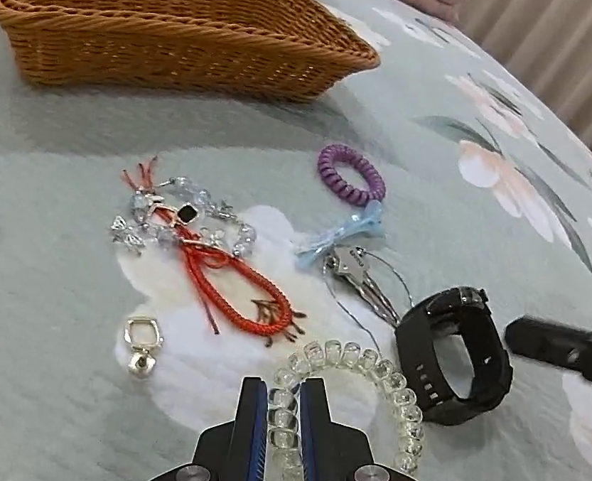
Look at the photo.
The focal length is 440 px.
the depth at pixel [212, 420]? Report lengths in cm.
15.0 cm
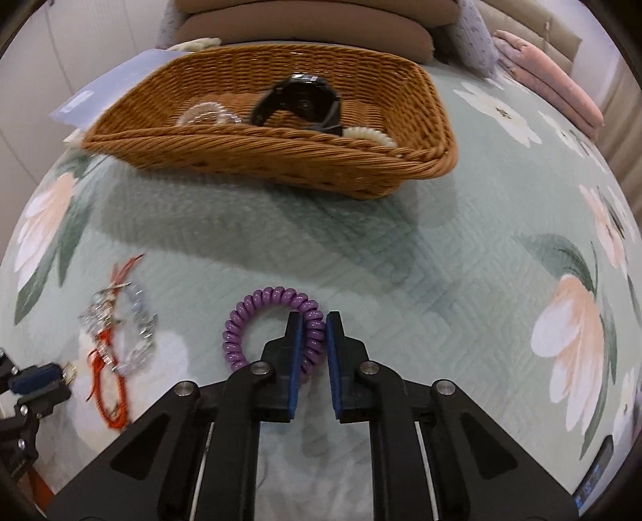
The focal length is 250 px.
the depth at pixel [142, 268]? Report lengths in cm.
14.2 cm
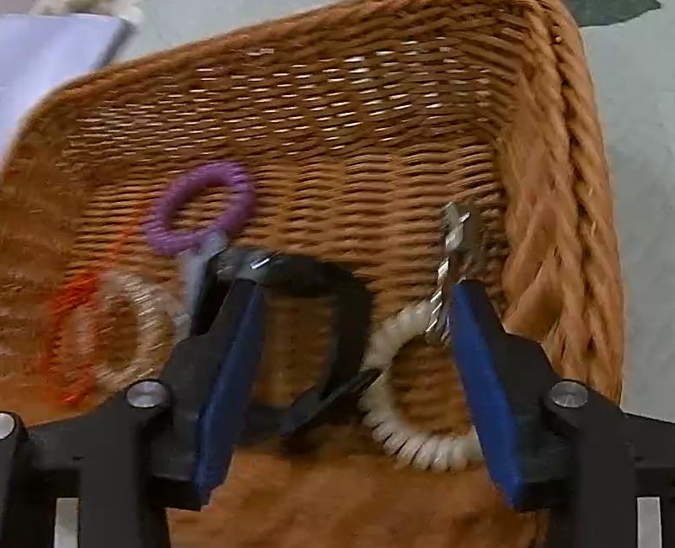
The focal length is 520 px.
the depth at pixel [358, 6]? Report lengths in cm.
17.6 cm
